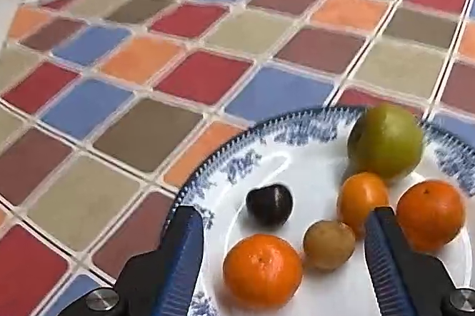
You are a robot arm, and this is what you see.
Prompt: If a waterline drawn on the image rose steadily from its bottom edge, which of the brown round fruit at 330,241 or the green fruit at 386,141 would it reach first?
Response: The brown round fruit.

Prompt: If the image is given a quarter turn clockwise, would the orange at 262,270 end up above or below the green fruit at 386,141?
Response: Above.

Prompt: Going left to right through the image, is the orange at 262,270 the first of the green fruit at 386,141 and the orange at 262,270 you would count?
Response: Yes.

